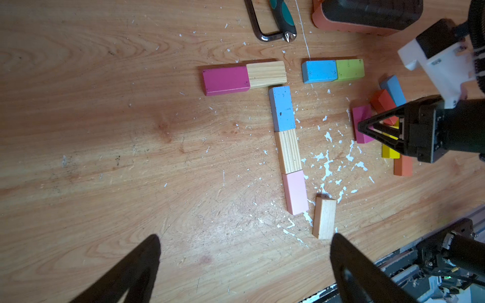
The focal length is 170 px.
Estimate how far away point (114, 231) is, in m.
0.197
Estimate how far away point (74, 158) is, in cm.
18.6
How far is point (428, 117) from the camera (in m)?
0.200
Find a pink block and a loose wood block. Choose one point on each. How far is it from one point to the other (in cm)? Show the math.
Pink block: at (295, 191), depth ≈ 25.5 cm
Loose wood block: at (324, 218), depth ≈ 27.2 cm
Gap in the image plane ≈ 6.7 cm
Depth gap = 27.2 - 25.5 = 1.7 cm
Straight-line distance = sqrt(gap in the image plane^2 + depth gap^2) = sqrt(6.7^2 + 1.7^2) = 6.9 cm
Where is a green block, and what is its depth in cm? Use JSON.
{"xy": [350, 69], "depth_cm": 28.8}
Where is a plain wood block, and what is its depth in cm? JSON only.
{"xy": [266, 74], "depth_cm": 24.2}
